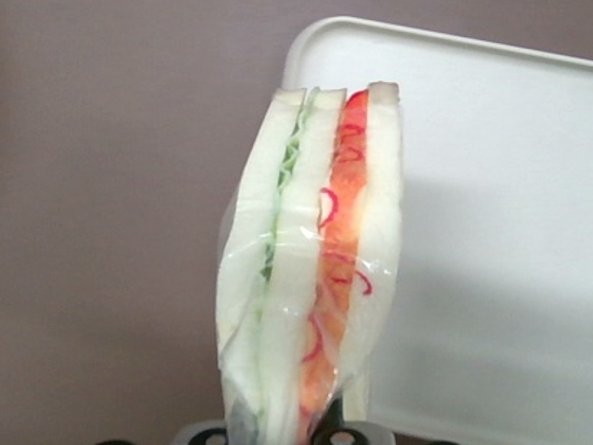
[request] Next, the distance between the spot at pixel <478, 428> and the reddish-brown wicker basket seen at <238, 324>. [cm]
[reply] No reddish-brown wicker basket in view, so I can't say.
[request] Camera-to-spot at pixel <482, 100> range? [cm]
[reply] 35.2 cm
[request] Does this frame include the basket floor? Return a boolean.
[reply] false
